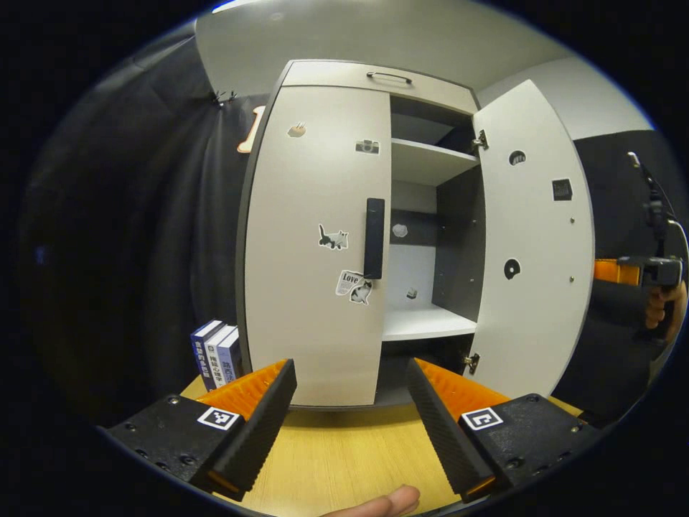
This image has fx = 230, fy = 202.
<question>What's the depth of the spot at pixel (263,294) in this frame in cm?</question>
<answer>37.0 cm</answer>
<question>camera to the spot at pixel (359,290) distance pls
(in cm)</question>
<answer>38.6 cm</answer>
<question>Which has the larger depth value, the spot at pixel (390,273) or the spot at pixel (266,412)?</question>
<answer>The spot at pixel (390,273)</answer>
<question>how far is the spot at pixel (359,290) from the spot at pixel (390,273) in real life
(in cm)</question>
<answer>34.4 cm</answer>
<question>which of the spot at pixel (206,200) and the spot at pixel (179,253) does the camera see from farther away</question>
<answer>The spot at pixel (206,200)</answer>
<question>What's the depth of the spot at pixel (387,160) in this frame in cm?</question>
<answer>38.2 cm</answer>
